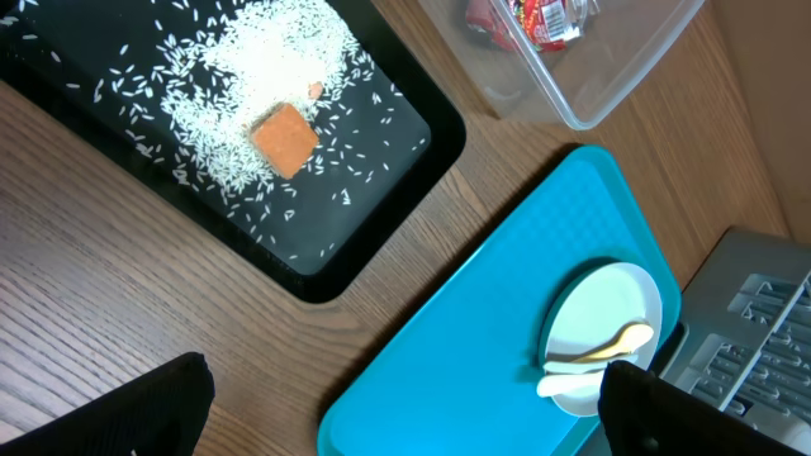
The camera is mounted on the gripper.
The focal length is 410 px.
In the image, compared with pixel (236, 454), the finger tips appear higher.
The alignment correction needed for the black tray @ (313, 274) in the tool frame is 7.6 cm to the left and 10.8 cm down.
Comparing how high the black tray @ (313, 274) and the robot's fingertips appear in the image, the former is higher.
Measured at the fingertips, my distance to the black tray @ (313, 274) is 25.1 cm.
